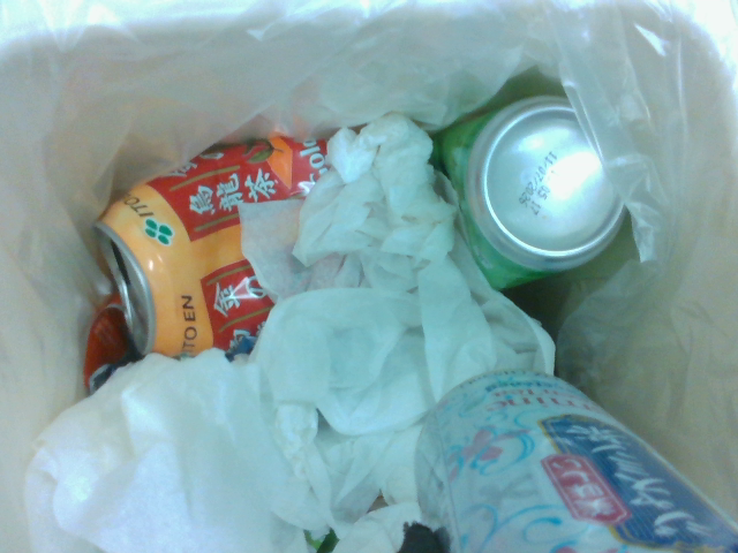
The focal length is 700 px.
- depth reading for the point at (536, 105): 211 millimeters
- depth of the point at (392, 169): 233 millimeters
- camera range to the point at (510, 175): 212 millimeters
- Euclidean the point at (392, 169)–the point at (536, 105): 50 millimeters
